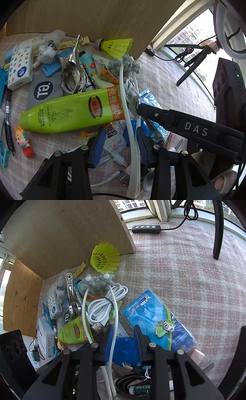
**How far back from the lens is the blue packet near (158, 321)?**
12 cm.

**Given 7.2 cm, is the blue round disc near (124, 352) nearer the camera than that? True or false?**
False.

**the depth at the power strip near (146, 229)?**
16 cm.

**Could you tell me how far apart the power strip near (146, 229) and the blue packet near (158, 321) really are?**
19 cm.

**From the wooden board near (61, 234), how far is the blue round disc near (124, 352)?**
26 cm.

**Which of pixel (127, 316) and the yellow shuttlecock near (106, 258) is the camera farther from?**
The yellow shuttlecock near (106, 258).

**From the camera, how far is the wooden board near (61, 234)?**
13 cm.

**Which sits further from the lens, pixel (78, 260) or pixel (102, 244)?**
Pixel (78, 260).

